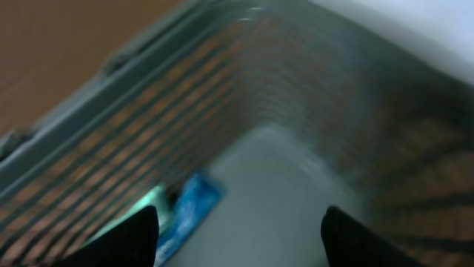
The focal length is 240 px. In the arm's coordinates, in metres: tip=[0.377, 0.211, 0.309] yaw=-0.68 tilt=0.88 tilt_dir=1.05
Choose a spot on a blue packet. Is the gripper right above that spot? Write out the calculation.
Blue packet: at (189, 216)
Where the gripper would land: (272, 233)
Error right in the image ≈ -0.123 m
Error up in the image ≈ 0.024 m
Image right, in the arm's axes = (cos(yaw), sin(yaw)) = (cos(-0.68), sin(-0.68)) = (0.778, -0.629)
Image up, in the arm's axes = (-sin(yaw), cos(yaw)) = (0.629, 0.778)
Move = error right * image right + error up * image up = -0.123 * (0.778, -0.629) + 0.024 * (0.629, 0.778) = (-0.081, 0.096) m
Target = tip + move = (0.377, 0.211) + (-0.081, 0.096) = (0.296, 0.307) m
Length of the move = sqrt((-0.081)^2 + 0.096^2) = 0.126 m
Lined up (within 0.02 m)? 0.126 >= 0.02, so no
